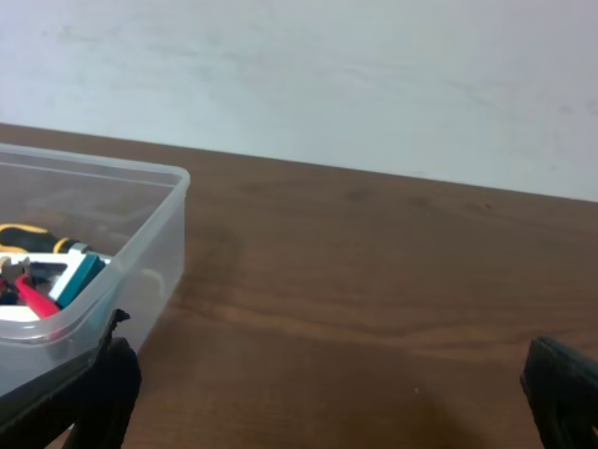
### Point [487, 316]: more than 100 mm from the lens or not?
1) Yes
2) No
1

### Give me the range from the camera to point [309, 203].
1) 510 mm
2) 172 mm
3) 297 mm
4) 100 mm
1

### Out of point [206, 368] and point [333, 282], which is closer in?
1) point [333, 282]
2) point [206, 368]
2

